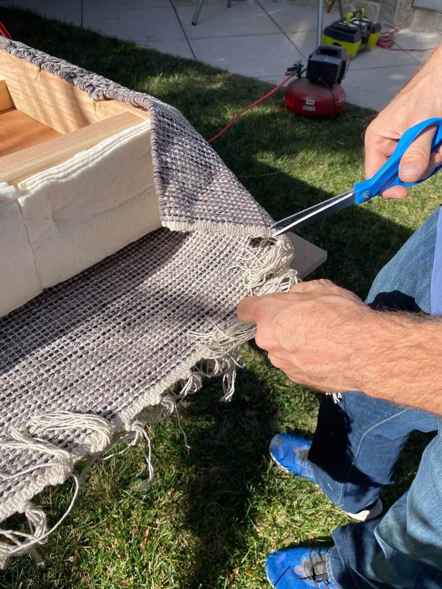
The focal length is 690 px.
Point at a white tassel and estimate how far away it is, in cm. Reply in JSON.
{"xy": [75, 424], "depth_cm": 88.8}
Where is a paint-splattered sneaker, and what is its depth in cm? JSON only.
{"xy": [302, 467], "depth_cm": 139.1}
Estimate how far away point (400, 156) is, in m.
1.021
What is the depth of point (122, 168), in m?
1.040
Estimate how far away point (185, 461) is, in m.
1.399
